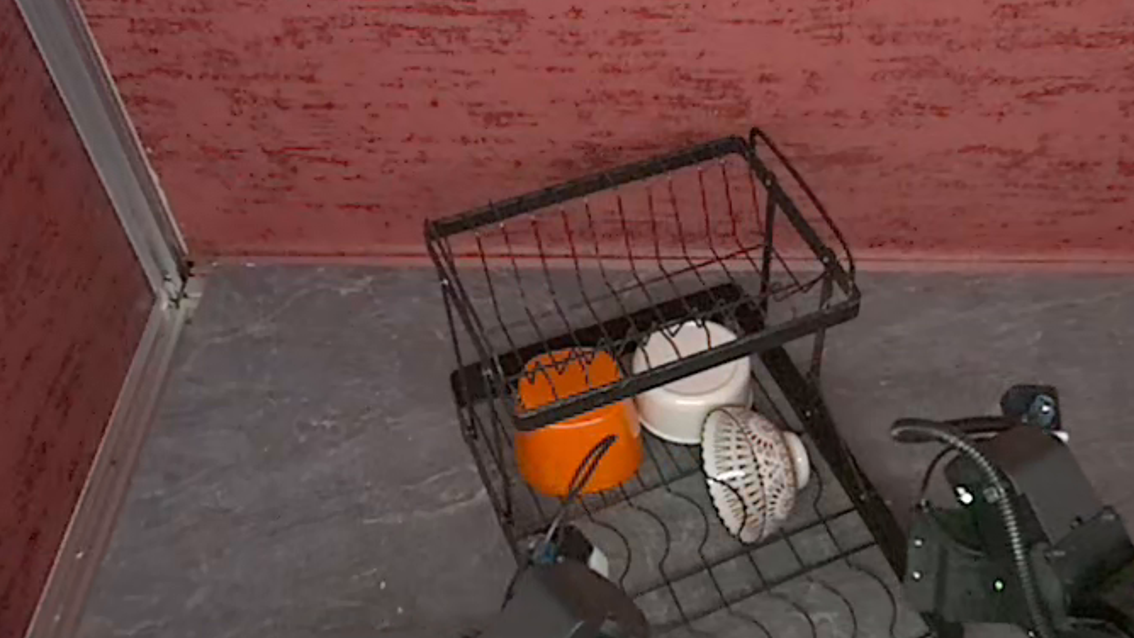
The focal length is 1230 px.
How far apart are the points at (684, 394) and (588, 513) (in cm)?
12.9
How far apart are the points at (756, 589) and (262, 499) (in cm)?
43.5
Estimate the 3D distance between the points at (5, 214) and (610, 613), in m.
0.70
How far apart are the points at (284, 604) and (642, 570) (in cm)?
29.1
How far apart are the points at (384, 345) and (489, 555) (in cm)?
26.9
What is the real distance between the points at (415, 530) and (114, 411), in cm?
36.3
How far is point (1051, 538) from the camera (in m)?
0.63
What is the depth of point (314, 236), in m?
1.25
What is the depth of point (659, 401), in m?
1.05
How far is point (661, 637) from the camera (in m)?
0.96
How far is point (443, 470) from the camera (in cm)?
107.9
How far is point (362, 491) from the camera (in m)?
1.07
